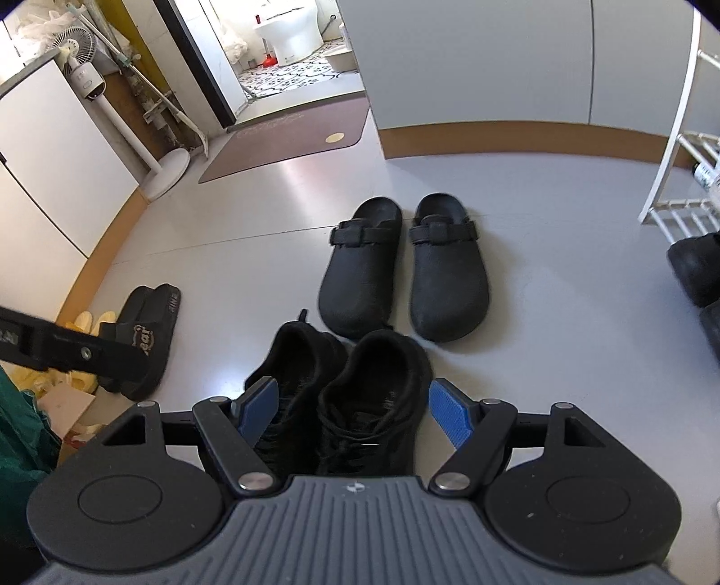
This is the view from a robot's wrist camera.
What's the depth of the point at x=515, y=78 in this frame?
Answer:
~49.1cm
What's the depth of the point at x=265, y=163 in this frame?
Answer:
~91.6cm
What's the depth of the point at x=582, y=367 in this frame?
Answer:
~37.4cm
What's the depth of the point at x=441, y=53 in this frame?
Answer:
~48.7cm
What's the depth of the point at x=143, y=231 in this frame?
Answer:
~94.3cm
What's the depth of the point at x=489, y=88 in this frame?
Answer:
~52.7cm
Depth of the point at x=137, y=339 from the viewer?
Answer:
~54.2cm
